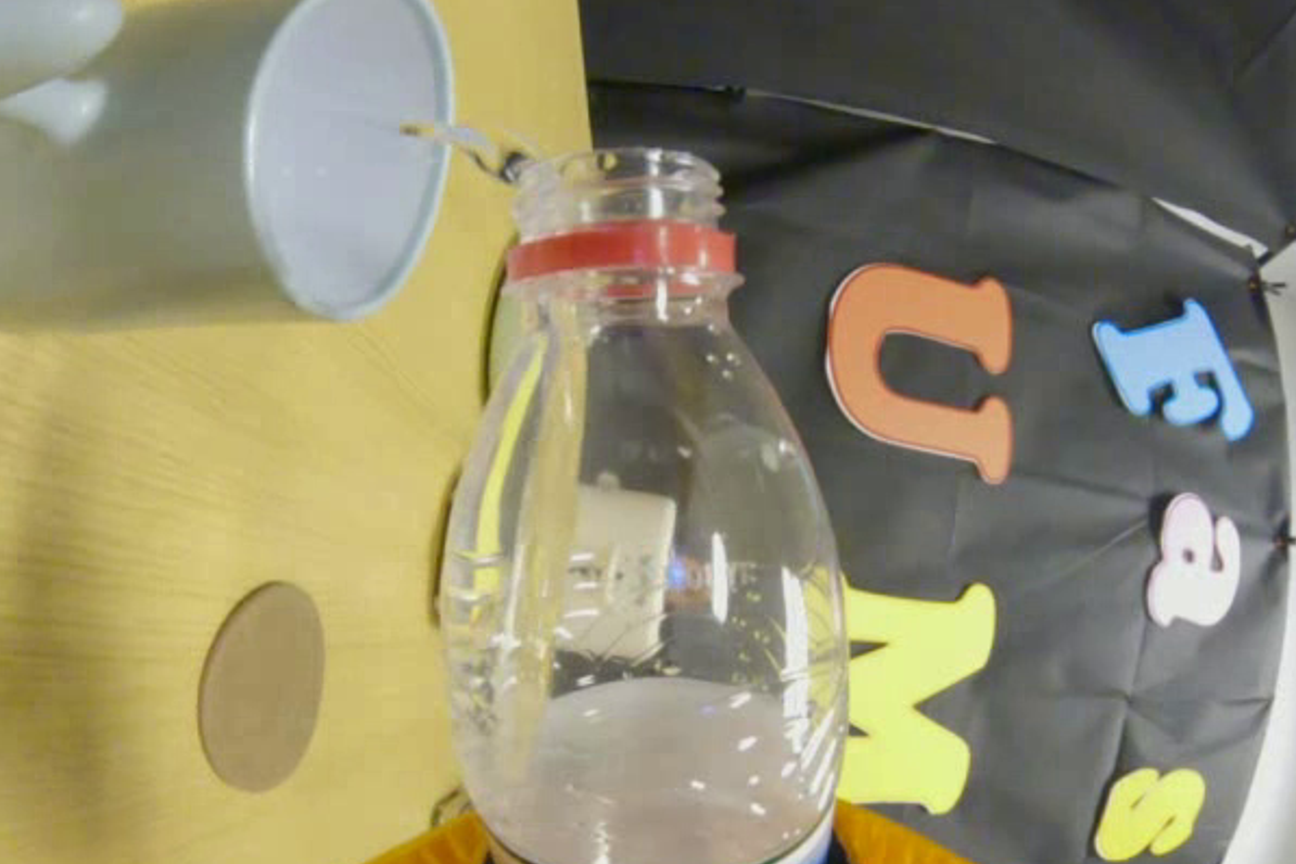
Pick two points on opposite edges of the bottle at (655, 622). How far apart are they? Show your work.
Physical size ~ 5.9 cm
Edge pixels: (443, 642), (841, 606)
Size in the image = sqrt((841 - 443)**2 + (642 - 606)**2) = 400 px
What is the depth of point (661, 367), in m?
0.095
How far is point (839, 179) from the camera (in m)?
0.915
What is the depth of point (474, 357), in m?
0.525
